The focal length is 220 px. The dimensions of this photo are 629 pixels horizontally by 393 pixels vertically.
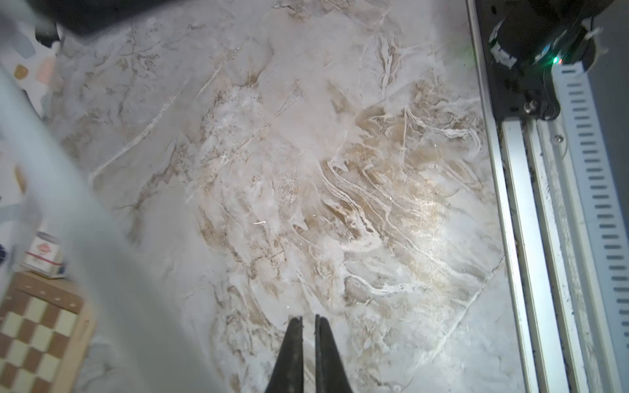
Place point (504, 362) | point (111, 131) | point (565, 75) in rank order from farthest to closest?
point (111, 131) > point (565, 75) > point (504, 362)

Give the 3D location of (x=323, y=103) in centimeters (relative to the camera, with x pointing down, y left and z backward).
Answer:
(-14.1, -2.0, -32.9)

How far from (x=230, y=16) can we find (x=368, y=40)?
238 mm

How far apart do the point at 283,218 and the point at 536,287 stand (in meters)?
0.314

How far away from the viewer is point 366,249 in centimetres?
28.3

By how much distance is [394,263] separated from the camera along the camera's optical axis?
277 mm

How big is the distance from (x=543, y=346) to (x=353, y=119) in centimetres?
33.8

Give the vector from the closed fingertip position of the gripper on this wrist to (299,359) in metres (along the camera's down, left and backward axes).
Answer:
(-0.004, 0.004, 0.024)

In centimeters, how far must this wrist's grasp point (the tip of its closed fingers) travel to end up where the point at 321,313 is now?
19.5

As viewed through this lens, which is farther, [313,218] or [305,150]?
[305,150]

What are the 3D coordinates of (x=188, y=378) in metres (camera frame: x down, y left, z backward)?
(0.203, 0.152, -0.274)

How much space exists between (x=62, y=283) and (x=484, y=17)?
698 mm

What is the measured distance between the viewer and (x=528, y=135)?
296 mm

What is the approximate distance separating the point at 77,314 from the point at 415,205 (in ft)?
1.486

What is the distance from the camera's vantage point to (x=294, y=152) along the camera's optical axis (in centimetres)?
31.9

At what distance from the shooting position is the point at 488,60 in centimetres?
31.2

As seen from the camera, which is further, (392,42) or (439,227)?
(392,42)

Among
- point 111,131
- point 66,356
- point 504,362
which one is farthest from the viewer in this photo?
point 111,131

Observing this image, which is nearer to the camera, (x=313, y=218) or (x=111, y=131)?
(x=313, y=218)

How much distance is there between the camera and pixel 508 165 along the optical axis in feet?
0.950

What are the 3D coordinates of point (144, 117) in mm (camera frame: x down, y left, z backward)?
(-131, 268, -356)

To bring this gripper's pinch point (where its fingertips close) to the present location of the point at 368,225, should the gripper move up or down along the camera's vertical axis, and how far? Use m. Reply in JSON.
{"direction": "up", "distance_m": 0.024}

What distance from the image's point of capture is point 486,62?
0.314 metres

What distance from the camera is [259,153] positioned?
0.324 meters

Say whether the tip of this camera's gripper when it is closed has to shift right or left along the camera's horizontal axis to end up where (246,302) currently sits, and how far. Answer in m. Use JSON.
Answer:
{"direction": "left", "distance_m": 0.083}

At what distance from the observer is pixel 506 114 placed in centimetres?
29.2

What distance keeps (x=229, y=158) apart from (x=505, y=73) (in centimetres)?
40.1
